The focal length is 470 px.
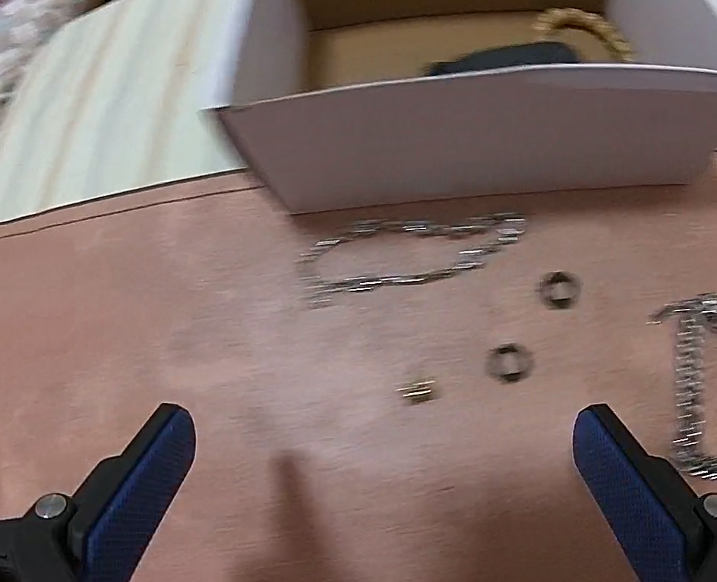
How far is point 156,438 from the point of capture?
0.311ft

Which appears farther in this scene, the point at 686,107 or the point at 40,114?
the point at 40,114

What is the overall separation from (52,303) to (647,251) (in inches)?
10.92

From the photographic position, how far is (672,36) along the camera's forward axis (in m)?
0.144

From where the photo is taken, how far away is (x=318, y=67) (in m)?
0.216

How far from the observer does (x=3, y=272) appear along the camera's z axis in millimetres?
219

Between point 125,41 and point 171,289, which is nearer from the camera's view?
point 171,289

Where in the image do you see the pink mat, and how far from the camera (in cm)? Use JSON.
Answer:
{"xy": [151, 326], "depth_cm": 18.8}

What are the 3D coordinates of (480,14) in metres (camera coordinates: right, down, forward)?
(0.064, -0.148, 0.211)

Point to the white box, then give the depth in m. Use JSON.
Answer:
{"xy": [455, 136], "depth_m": 0.141}

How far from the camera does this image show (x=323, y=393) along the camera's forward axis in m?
0.166

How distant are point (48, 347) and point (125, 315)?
0.054 m

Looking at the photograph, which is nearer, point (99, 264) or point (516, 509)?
point (516, 509)

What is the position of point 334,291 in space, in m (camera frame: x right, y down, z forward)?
(-0.009, 0.000, 0.178)

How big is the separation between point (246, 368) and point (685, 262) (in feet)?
0.589

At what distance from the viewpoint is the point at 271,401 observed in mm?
168

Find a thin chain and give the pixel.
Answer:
[409, 258]

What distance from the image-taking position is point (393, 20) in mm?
219

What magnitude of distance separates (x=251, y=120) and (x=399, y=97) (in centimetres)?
4.4

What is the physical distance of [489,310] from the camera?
16.4 cm
